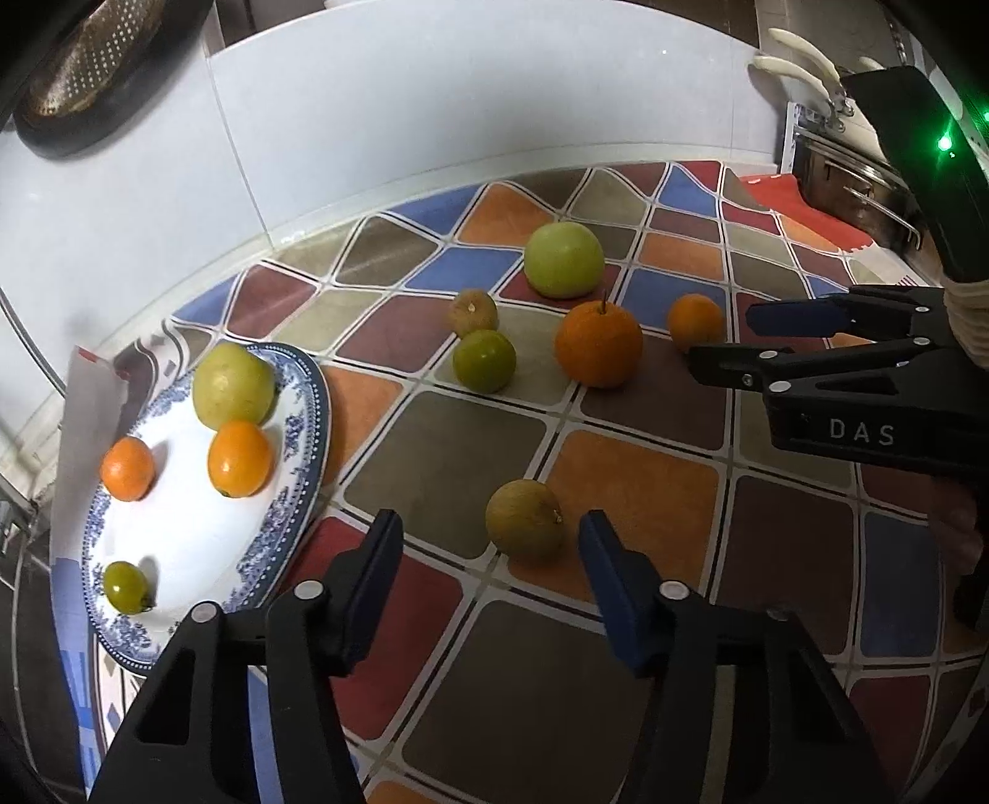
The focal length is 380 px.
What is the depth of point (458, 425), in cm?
17.1
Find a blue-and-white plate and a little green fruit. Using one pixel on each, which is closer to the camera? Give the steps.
Blue-and-white plate: at (201, 545), depth ≈ 14.0 cm
Little green fruit: at (486, 355), depth ≈ 16.9 cm
Comparison: 14.0 < 16.9
Closer: blue-and-white plate
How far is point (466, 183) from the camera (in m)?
0.295
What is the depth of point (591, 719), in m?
0.088
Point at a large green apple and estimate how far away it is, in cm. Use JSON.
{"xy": [564, 255], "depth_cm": 20.2}
